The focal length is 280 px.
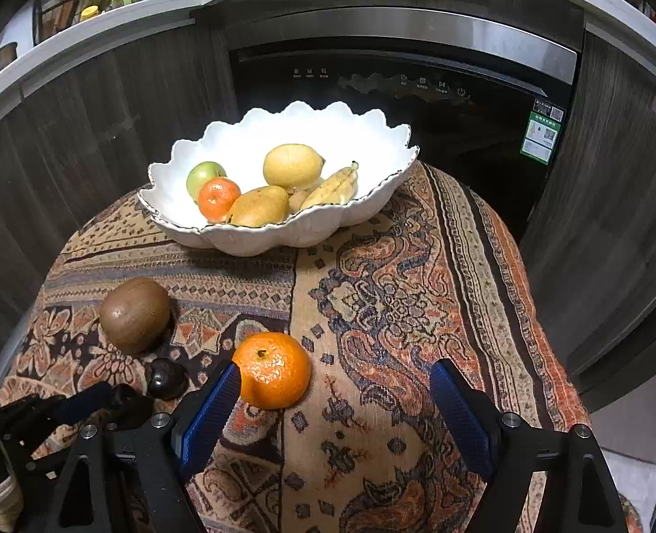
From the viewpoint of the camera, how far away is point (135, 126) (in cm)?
38.1

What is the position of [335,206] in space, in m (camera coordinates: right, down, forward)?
(0.005, -0.038, 0.178)

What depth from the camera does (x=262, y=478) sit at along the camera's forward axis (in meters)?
0.124

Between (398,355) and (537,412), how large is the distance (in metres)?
0.111

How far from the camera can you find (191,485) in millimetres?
117

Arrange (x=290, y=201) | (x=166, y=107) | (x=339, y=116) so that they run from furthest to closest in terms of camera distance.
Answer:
(x=166, y=107), (x=339, y=116), (x=290, y=201)

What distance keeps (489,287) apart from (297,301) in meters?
0.157

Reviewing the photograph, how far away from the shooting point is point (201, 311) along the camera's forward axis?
0.689ft

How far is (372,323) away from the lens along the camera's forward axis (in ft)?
0.631

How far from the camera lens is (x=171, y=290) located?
0.226 m

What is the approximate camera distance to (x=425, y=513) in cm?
10.1

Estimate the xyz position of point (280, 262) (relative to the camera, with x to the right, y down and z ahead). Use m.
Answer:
(-0.041, -0.004, 0.241)

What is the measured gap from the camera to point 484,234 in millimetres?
250

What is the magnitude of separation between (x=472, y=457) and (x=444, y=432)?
0.084 meters

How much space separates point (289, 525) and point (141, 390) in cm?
14.2

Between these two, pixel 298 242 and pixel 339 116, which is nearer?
pixel 298 242

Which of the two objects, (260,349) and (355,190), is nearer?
(260,349)

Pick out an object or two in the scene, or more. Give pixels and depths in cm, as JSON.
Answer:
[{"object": "white scalloped bowl", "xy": [258, 241], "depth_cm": 19.0}, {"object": "orange", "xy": [273, 369], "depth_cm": 14.0}]
